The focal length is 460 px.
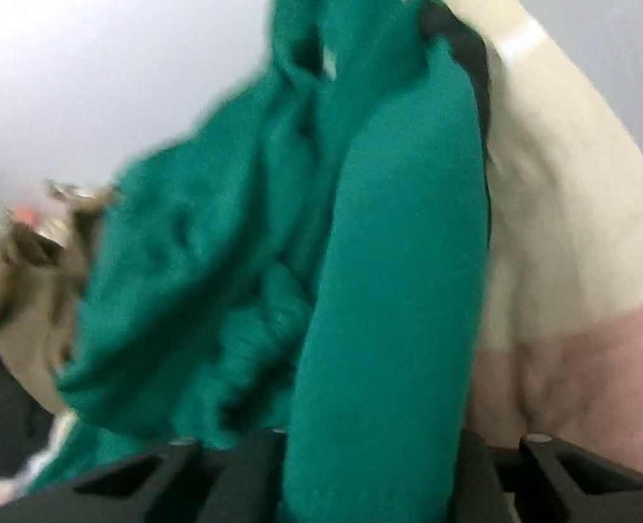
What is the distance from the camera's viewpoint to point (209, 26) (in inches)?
57.49

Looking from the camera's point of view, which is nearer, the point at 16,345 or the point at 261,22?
the point at 16,345

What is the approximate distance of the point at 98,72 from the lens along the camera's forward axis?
5.051 feet

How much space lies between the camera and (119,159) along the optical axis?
6.007ft

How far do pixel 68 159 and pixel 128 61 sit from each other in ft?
1.830

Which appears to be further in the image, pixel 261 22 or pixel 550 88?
pixel 261 22

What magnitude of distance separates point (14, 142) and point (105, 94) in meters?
0.532

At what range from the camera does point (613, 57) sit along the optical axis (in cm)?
20.4

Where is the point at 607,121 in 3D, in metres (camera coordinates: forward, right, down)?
(0.188, 0.136, -0.071)

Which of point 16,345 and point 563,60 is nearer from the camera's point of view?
point 563,60

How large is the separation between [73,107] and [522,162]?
74.25 inches

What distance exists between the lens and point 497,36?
0.282 meters

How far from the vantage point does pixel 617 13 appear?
0.700 feet

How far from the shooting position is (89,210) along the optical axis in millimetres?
700

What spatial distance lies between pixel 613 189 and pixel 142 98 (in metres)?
1.789

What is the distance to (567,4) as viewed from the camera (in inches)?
9.79

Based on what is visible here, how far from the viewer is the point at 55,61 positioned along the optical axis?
57.98 inches

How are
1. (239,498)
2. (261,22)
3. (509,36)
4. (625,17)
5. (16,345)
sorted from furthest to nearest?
(261,22), (16,345), (509,36), (625,17), (239,498)

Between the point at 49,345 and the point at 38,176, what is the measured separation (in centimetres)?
158.9

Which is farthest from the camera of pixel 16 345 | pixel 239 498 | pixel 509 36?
pixel 16 345

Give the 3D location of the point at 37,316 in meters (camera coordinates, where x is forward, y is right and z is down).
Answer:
(0.652, -0.462, 0.077)

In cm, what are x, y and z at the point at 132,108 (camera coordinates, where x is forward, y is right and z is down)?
(167.3, -74.8, -61.0)

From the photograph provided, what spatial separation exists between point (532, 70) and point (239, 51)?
4.958 feet
